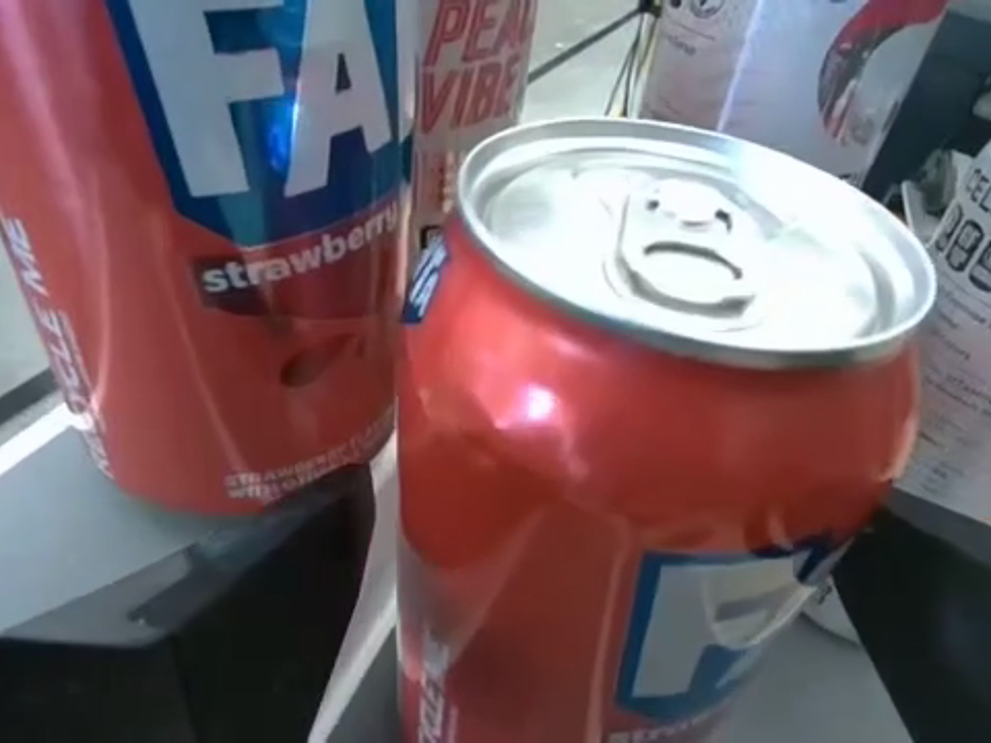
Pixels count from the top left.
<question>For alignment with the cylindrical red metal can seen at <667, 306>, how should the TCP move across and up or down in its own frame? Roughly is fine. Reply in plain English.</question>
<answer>Adjust 0.00 m to the right and 0.04 m up.</answer>
